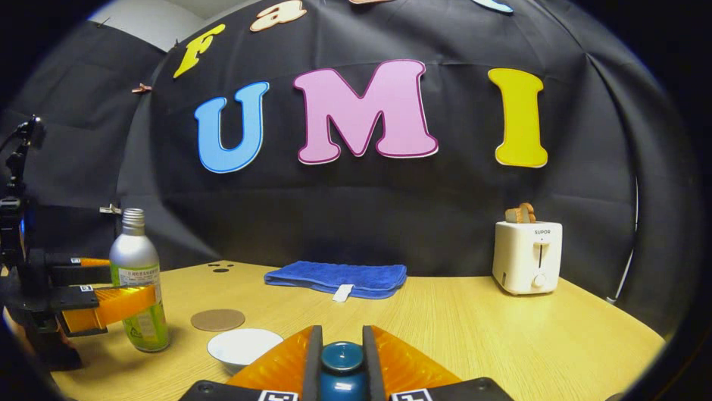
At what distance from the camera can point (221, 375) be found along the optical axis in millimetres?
164

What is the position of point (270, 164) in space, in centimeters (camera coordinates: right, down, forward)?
(-25.9, -13.1, 70.7)

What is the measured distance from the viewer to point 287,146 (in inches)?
26.99

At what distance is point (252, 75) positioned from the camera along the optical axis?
0.694 m

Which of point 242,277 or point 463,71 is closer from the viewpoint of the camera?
point 463,71

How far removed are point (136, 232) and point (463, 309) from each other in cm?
51.3

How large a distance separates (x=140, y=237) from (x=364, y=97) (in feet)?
1.983

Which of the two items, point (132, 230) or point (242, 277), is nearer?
point (132, 230)

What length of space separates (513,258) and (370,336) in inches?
16.16

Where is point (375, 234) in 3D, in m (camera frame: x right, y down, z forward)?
(0.053, 0.104, 0.649)

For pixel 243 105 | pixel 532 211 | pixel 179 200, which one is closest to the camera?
pixel 532 211

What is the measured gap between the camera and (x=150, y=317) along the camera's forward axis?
170 millimetres

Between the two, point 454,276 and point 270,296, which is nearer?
point 270,296

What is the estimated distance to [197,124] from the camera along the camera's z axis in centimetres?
76.4

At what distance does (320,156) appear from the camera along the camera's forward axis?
26.03 inches

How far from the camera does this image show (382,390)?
0.062 m

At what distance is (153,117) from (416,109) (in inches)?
48.56

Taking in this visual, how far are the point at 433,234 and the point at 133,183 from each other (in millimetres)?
1206

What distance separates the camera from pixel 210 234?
0.824 metres

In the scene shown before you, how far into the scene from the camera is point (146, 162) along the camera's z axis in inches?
31.46

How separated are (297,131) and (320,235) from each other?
35.4 centimetres

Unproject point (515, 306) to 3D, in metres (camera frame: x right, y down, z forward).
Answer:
(0.292, 0.204, 0.328)

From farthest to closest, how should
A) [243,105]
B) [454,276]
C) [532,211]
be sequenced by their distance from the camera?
[243,105]
[454,276]
[532,211]
